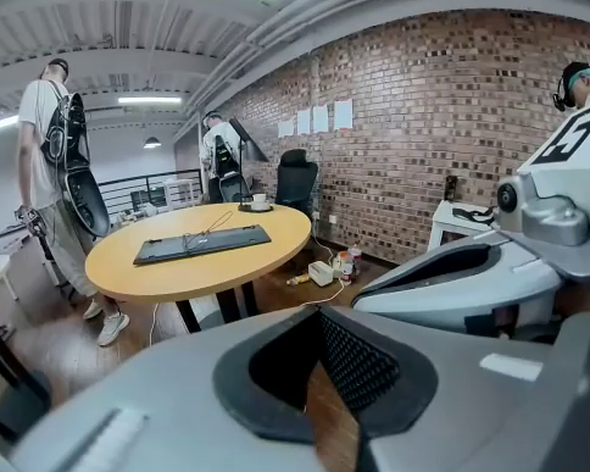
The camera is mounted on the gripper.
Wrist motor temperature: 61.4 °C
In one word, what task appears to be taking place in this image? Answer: Teleoperation
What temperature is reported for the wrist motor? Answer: The wrist motor temperature is reported as 61.4 °C.
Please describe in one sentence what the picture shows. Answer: The picture shows a wide-angle view of an indoor room with a brick wall, where people wearing equipment on their backs stand near a round wooden table, with grey and black robotic hardware in the foreground.
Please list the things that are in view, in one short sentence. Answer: A round table, a keyboard, a cup, a black office chair, several people, and a brick wall with sheets of paper are in view.
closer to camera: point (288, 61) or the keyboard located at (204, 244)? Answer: The keyboard located at (204, 244) is closest.
